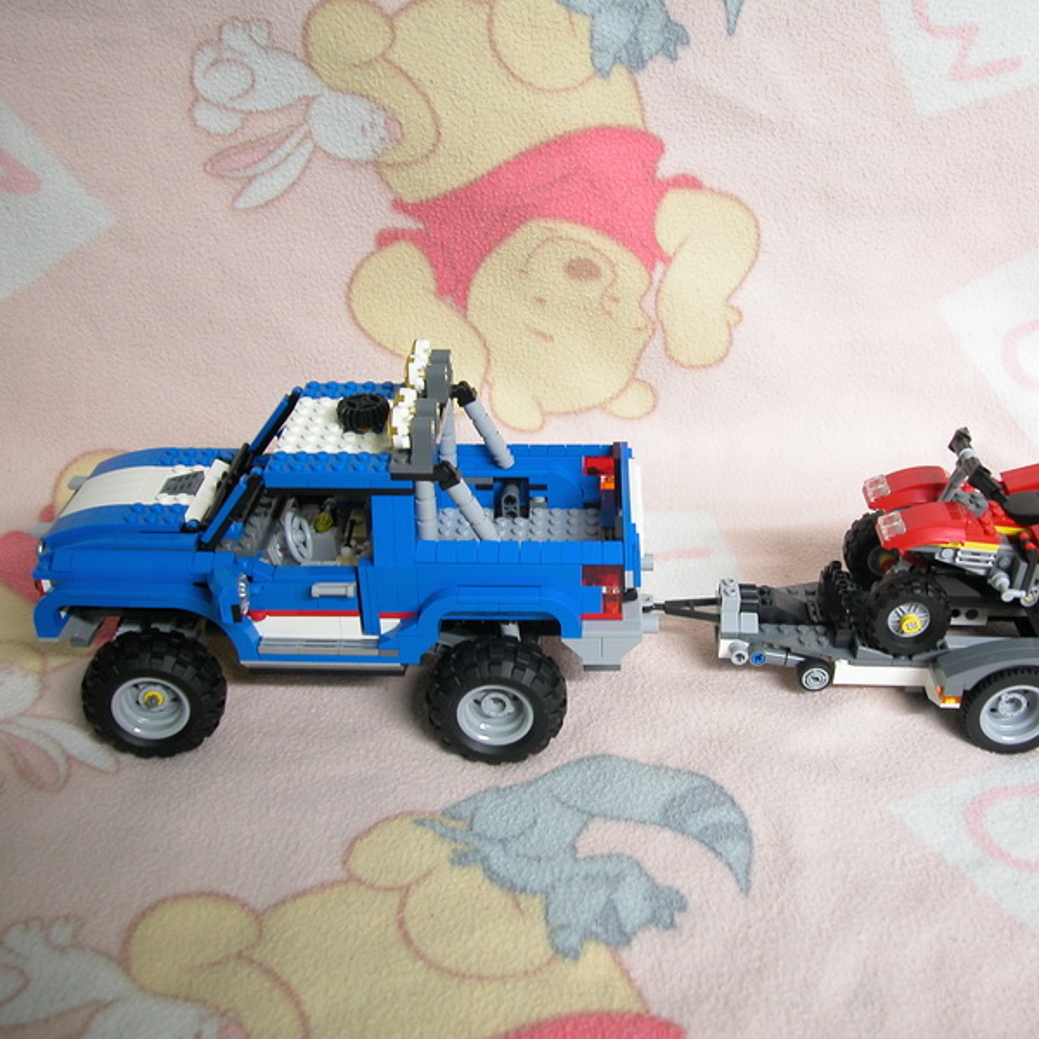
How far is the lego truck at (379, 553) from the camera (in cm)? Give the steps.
Endpoints: (37, 553), (641, 553)
Actual span ≈ 25.9 cm
Span in pixels = 641 - 37 = 604 px
Focal length ≈ 1120 px
Distance = focal length * actual span / span in pixels = 1120 * 25.9 / 604 = 48.0 cm
